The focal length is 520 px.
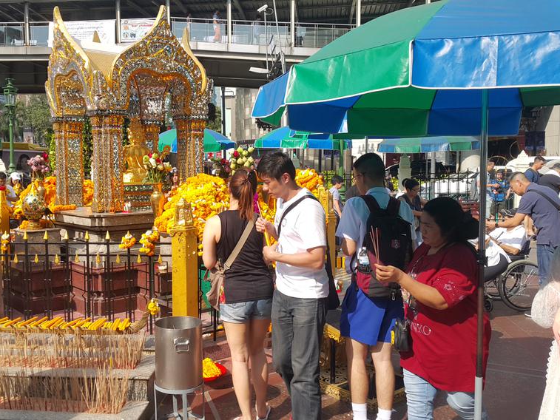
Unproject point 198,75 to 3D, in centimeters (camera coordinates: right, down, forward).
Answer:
(-155, -256, 985)

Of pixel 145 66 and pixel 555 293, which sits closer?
pixel 555 293

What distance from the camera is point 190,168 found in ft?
34.0

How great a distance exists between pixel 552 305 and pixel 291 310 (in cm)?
149

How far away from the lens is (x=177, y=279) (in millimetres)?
4703

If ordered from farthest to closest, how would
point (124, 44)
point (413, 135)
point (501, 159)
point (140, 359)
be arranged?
1. point (501, 159)
2. point (124, 44)
3. point (413, 135)
4. point (140, 359)

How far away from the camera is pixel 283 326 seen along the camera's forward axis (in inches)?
135

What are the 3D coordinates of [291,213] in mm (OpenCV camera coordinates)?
(71, 22, 3356)

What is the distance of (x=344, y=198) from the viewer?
703 inches

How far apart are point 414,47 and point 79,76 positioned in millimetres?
7915

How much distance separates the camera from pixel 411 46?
2356mm

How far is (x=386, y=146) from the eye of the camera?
1606 cm

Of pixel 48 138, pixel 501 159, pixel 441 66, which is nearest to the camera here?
pixel 441 66

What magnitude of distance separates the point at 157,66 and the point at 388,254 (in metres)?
7.05

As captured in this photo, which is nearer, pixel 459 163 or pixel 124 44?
pixel 124 44

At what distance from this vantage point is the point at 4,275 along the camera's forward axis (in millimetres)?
7429

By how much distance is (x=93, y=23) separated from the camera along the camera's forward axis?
2560cm

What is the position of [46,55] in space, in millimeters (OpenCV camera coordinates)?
(-11845, -7817, 25929)

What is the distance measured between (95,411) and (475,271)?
9.33ft

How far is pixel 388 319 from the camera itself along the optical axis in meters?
3.51

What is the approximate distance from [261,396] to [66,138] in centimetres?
801

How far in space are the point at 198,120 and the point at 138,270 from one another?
13.1 feet

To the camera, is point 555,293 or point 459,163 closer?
point 555,293
